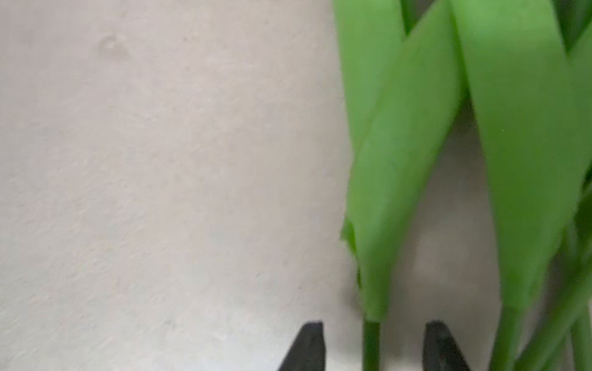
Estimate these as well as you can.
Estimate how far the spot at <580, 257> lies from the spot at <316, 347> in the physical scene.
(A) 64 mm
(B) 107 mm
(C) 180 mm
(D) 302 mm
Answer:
(A)
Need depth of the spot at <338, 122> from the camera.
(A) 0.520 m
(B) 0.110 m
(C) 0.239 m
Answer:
(B)
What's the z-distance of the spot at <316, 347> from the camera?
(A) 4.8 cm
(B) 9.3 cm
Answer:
(B)
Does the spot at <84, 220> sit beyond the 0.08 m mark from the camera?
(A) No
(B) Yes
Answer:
(B)
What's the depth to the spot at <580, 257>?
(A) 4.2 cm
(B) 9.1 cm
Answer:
(B)
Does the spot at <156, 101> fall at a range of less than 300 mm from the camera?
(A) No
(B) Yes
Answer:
(B)
